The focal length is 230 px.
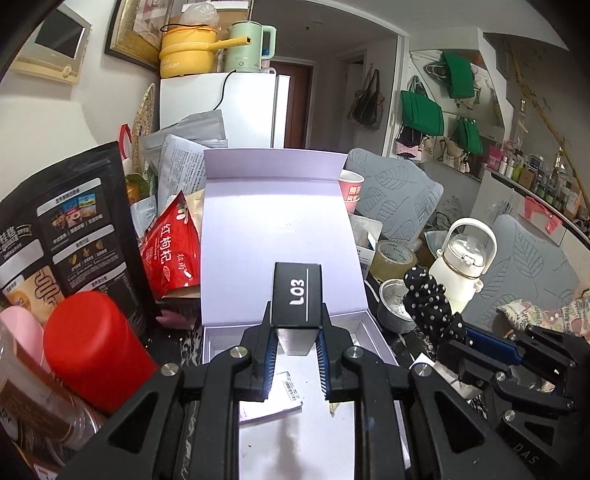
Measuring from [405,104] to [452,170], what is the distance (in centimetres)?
85.3

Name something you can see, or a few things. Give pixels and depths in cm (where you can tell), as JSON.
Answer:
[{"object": "red canister", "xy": [92, 347]}, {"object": "long black carton", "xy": [297, 301], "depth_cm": 10.5}, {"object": "black pouch", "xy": [63, 229]}, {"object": "open lilac gift box", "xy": [280, 236], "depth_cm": 31.5}, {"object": "red snack bag", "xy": [172, 247], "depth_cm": 28.5}]

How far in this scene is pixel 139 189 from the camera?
39.1cm

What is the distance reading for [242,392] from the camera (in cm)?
6.8

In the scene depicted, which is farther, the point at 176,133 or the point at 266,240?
the point at 176,133

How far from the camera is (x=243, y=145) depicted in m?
0.818

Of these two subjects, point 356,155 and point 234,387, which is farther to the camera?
point 356,155

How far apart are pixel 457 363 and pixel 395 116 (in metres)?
1.974

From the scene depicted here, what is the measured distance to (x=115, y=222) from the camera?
193 mm

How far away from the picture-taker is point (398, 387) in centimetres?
6.5

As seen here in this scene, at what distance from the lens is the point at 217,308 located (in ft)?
0.857

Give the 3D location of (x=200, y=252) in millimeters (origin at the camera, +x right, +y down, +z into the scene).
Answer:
(-124, 4, 284)

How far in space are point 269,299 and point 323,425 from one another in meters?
0.174

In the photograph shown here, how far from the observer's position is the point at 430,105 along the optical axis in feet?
4.379

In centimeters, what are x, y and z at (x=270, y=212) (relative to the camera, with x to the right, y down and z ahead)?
(-3.3, -5.5, 32.7)

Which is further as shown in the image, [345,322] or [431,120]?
[431,120]

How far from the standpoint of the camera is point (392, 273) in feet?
1.402

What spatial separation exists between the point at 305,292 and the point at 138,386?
19.9 cm
